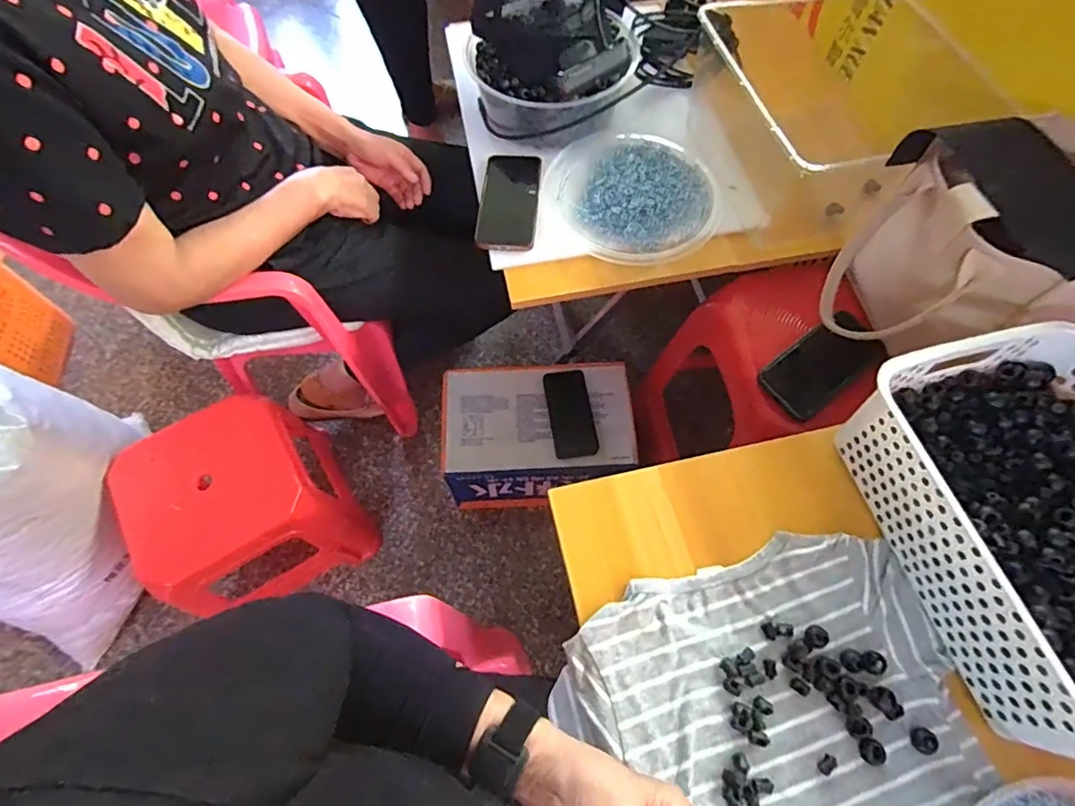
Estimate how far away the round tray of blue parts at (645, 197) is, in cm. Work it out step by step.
Edges: (554, 197), (716, 197)
Physical span ≈ 21.9 cm
Span in pixels = 716 − 554 = 162 px
Focal length ≈ 520 px
Distance = focal length × physical span ÷ span in pixels = 520 × 21.9 ÷ 162 = 70.3 cm
